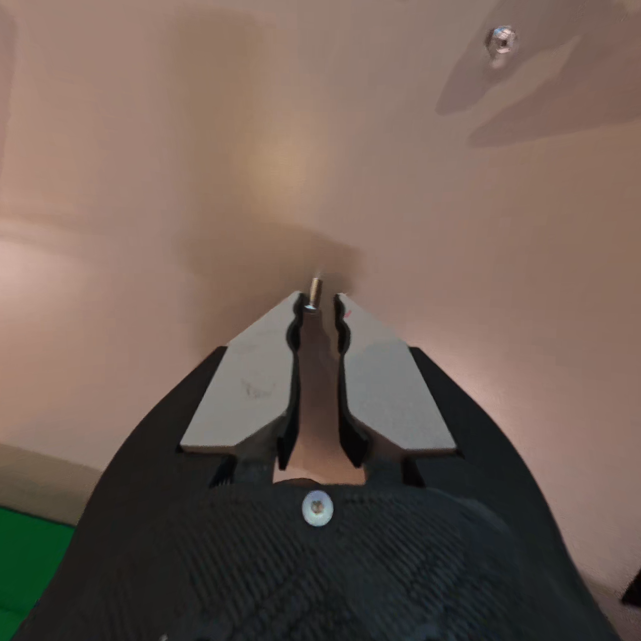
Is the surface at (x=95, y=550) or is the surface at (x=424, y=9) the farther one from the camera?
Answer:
the surface at (x=424, y=9)
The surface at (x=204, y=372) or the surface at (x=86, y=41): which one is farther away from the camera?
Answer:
the surface at (x=86, y=41)
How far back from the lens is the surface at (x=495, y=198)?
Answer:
13.9 cm
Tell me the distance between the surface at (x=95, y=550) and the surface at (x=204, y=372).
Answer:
4.4 cm
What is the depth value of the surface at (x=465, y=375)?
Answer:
15.6 cm
